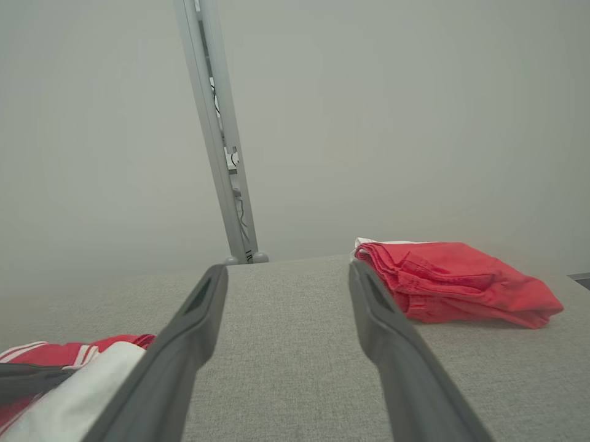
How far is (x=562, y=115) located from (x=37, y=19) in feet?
3.58

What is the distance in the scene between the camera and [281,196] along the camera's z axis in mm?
708

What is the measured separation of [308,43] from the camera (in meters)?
0.59

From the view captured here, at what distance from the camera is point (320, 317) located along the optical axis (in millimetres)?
307

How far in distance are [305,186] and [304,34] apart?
0.31 metres

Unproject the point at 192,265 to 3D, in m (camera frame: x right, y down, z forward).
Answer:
(-0.261, 0.113, 0.753)

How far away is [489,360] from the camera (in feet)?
0.79

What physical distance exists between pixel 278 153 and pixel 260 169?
0.05 metres

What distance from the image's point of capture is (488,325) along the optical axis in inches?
11.07

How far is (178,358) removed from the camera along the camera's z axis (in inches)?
2.72

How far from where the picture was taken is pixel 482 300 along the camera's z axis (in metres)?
0.26

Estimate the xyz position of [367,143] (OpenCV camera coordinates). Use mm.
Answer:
(157, -168, 666)

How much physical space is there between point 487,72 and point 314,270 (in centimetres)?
55.8

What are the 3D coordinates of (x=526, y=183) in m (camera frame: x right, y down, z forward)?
(0.532, -0.087, 0.707)

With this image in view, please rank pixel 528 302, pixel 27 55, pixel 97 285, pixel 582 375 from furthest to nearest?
1. pixel 27 55
2. pixel 97 285
3. pixel 528 302
4. pixel 582 375

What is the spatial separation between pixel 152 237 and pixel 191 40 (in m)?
0.44

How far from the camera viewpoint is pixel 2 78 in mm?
568

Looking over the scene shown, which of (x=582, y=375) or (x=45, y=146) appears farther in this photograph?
(x=45, y=146)

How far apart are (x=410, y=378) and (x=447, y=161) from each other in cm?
71.3

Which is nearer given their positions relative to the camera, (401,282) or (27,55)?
(401,282)

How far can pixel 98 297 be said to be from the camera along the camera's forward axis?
39.5 cm

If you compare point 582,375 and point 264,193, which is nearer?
point 582,375

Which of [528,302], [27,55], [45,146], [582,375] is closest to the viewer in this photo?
[582,375]
